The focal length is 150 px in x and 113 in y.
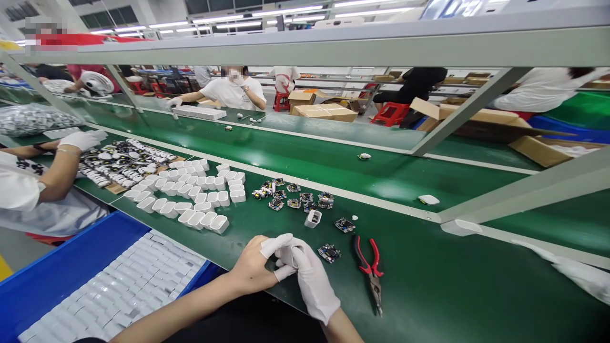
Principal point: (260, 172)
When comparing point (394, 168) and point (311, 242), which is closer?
point (311, 242)

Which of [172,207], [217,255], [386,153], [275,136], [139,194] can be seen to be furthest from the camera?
[275,136]

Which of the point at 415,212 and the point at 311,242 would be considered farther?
the point at 415,212

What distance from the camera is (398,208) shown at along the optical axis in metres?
0.446

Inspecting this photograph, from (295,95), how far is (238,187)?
9.200 feet

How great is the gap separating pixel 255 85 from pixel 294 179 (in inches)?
41.69

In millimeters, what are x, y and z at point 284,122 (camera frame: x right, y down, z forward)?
(159, -446, 1010)

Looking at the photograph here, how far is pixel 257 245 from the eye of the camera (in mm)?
264

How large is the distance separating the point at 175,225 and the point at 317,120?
3.631 feet

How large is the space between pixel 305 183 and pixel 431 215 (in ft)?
1.188

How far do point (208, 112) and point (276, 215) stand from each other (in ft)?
3.515

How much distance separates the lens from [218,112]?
1.071m

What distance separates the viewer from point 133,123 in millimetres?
1940

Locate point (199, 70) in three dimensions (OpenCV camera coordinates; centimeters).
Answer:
(-118.0, -259.4, 291.8)

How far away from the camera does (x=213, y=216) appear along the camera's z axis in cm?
37.5

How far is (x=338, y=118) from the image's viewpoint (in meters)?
1.367

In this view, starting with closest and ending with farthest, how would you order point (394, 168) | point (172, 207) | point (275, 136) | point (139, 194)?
point (172, 207), point (139, 194), point (394, 168), point (275, 136)

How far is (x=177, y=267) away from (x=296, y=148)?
2.986ft

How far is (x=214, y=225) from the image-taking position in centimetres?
35.9

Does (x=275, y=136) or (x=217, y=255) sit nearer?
(x=217, y=255)

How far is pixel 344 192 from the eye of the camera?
1.581 feet

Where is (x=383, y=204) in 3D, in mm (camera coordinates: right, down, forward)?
(368, 128, 455)

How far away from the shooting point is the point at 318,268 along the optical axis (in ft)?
0.800
